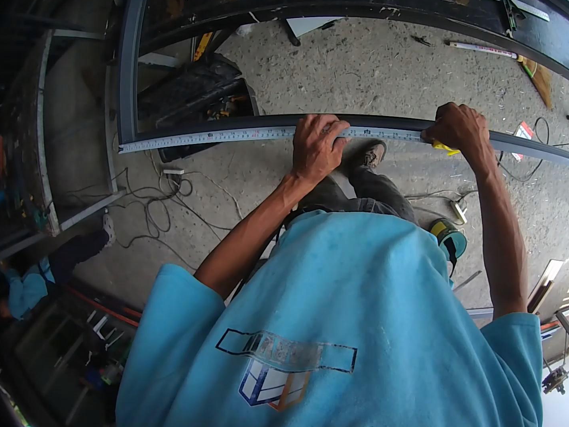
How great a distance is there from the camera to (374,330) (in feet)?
0.608

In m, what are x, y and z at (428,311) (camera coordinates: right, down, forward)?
(0.154, 0.110, 0.220)

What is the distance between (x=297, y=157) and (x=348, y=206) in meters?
0.134

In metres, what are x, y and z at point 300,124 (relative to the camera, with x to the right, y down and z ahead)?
(0.024, -0.149, 0.390)

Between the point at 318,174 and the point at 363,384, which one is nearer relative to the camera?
the point at 363,384

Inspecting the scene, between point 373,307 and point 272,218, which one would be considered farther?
point 272,218

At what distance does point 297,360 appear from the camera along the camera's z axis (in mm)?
170

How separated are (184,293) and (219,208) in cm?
121.9

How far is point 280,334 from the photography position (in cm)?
19.3

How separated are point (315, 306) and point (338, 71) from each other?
1.157 metres

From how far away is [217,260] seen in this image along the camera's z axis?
344mm

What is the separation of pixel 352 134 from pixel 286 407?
1.322 feet

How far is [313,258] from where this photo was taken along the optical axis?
0.913 ft

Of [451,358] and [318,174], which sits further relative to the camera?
[318,174]

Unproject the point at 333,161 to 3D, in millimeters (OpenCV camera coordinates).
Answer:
(80, -87, 395)

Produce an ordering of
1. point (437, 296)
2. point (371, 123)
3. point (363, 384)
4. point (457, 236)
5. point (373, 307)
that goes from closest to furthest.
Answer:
point (363, 384)
point (373, 307)
point (437, 296)
point (371, 123)
point (457, 236)

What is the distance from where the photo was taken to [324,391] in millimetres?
141

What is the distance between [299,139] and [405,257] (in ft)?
0.810

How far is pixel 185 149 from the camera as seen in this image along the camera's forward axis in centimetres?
122.5

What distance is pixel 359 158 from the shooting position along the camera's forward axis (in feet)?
3.630

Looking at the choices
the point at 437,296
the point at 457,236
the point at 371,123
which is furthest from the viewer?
the point at 457,236

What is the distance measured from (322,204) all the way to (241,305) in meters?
0.298

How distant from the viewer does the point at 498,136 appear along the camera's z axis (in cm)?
91.3
